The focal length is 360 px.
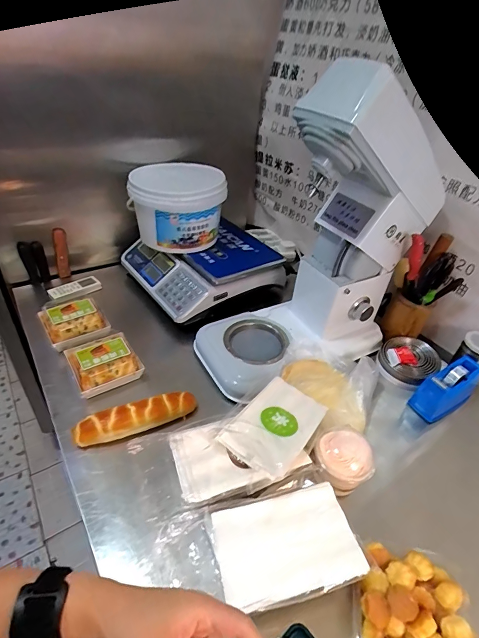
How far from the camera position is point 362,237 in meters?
0.64

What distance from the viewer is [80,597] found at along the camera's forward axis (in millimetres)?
287

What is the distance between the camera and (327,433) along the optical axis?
0.56 metres

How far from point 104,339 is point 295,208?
68.0 centimetres

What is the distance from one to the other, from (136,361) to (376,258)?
510 millimetres

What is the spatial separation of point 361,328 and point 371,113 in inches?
18.24

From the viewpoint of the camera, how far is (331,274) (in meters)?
0.71

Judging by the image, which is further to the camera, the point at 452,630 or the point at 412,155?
the point at 412,155

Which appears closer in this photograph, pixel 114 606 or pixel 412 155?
pixel 114 606

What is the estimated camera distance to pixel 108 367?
666mm

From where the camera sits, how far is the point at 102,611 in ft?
0.94

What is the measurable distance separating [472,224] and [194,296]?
1.943 ft

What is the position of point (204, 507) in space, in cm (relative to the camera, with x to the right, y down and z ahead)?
(-4.5, 24.4, 46.1)

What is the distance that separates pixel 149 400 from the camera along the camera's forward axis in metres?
0.62

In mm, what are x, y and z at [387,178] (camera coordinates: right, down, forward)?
(240, -228, 583)

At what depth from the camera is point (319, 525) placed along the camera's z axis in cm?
46.4

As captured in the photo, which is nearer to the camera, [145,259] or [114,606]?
[114,606]

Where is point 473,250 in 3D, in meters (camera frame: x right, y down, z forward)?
(0.477, -0.139, 0.728)

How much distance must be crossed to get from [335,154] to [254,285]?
402mm

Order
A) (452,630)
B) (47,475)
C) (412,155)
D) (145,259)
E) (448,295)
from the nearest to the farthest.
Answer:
(452,630) → (412,155) → (448,295) → (145,259) → (47,475)

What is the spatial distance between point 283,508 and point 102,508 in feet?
0.87

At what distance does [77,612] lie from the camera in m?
0.28

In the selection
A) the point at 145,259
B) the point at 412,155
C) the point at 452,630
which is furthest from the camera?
the point at 145,259
